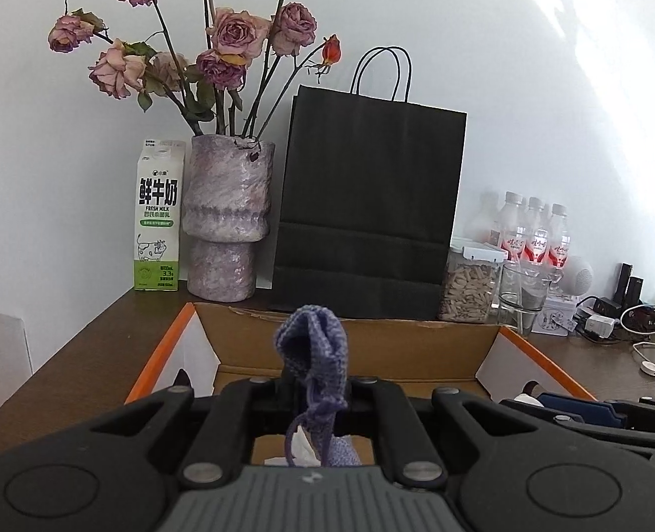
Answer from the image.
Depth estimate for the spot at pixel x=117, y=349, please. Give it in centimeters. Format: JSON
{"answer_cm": 36.1}
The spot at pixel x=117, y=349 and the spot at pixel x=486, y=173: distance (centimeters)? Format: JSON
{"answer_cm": 65.4}
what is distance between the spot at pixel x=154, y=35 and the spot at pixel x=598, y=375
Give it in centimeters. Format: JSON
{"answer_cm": 92.0}
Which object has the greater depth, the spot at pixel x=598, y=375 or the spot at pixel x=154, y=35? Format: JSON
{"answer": "spot at pixel x=154, y=35"}
